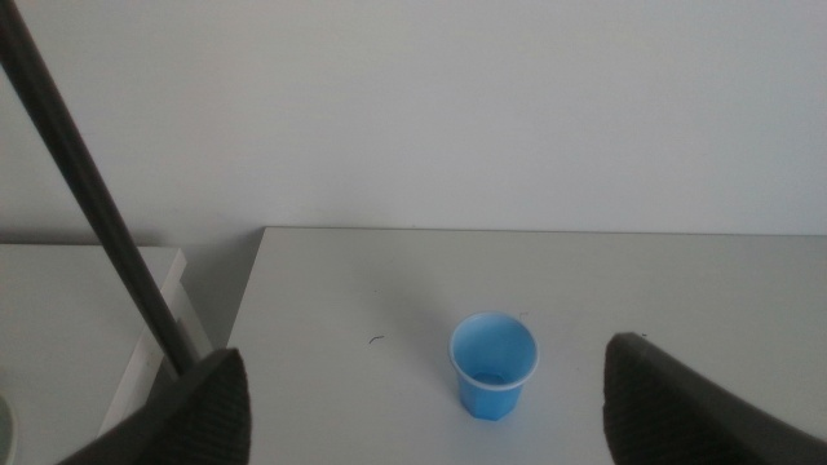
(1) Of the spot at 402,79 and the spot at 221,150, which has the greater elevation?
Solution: the spot at 402,79
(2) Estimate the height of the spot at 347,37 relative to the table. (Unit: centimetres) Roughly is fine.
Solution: about 24 centimetres
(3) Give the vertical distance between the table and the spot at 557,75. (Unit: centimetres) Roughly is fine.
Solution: about 20 centimetres
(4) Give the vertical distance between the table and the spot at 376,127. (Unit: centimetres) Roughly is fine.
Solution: about 14 centimetres
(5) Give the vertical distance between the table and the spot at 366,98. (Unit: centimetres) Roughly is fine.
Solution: about 17 centimetres
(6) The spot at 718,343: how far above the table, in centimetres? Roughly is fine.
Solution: about 0 centimetres
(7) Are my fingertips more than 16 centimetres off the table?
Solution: yes
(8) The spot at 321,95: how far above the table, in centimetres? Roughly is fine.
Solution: about 18 centimetres
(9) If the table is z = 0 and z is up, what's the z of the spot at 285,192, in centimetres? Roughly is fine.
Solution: about 5 centimetres
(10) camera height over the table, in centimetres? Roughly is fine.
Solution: about 47 centimetres
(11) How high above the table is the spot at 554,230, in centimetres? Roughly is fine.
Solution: about 0 centimetres
